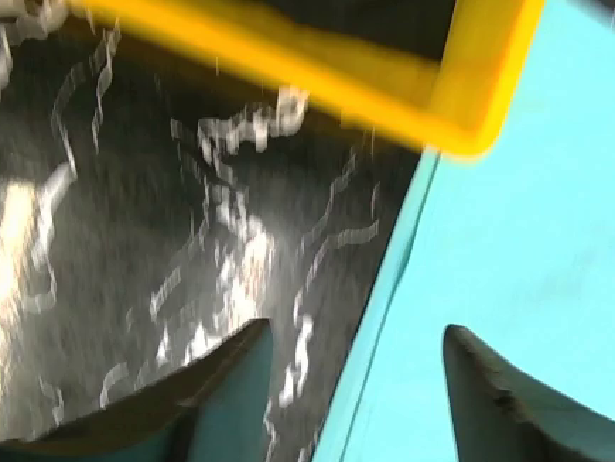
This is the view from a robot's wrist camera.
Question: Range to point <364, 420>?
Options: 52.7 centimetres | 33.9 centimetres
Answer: 33.9 centimetres

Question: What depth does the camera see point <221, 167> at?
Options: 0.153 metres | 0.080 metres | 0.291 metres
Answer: 0.291 metres

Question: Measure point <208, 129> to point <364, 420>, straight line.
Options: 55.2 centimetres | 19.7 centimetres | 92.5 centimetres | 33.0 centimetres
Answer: 19.7 centimetres

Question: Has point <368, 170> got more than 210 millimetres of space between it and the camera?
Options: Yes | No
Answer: Yes

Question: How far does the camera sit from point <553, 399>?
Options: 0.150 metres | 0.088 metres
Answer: 0.088 metres

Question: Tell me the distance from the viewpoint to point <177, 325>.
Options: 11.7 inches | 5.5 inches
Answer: 11.7 inches

